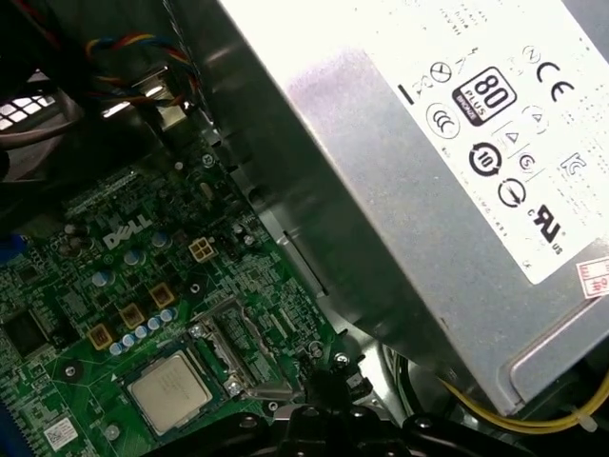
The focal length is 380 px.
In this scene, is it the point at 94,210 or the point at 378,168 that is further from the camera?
the point at 94,210

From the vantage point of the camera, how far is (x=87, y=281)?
19.8cm

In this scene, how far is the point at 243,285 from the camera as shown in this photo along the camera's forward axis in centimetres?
20.5

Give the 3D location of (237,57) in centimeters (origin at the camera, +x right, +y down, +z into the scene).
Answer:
(-1.5, -3.9, 8.4)

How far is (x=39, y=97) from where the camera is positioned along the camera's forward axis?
0.15m

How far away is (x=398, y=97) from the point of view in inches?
2.88

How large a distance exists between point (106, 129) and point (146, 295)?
3.75 inches

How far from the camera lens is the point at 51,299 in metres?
0.20

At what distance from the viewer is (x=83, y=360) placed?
7.62 inches

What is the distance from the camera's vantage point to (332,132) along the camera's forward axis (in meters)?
0.07

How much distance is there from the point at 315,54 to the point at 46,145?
4.79 inches

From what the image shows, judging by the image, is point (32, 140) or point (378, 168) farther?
point (32, 140)

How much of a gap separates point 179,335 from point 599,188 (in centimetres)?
18.6

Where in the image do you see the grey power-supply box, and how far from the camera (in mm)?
(428, 171), 72 mm

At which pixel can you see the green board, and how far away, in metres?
(87, 287), 0.198 metres

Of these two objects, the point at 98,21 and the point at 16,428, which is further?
the point at 16,428

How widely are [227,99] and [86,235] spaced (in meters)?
0.12

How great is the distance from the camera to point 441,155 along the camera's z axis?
0.239 feet

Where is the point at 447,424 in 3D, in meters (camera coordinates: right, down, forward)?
(0.040, 0.053, 0.104)
